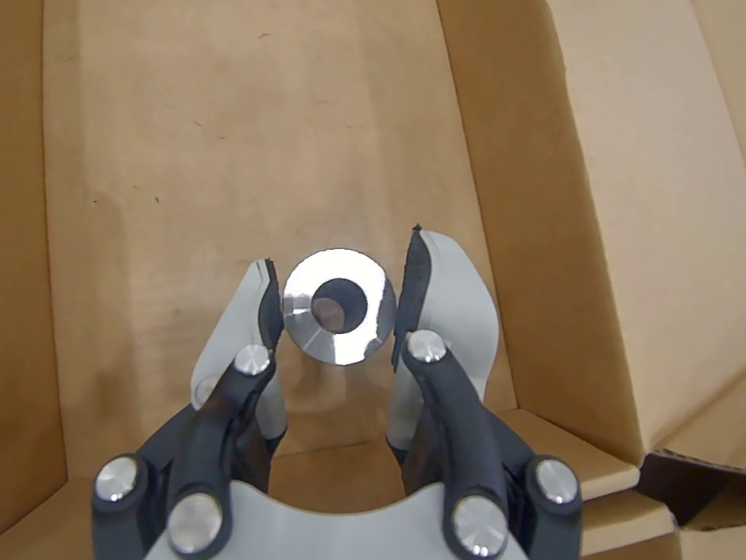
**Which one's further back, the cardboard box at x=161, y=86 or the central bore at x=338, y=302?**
The cardboard box

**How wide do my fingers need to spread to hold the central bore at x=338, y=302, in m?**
Approximately 0.017 meters

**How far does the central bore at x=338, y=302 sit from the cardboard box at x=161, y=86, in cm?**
Approximately 14.5 centimeters

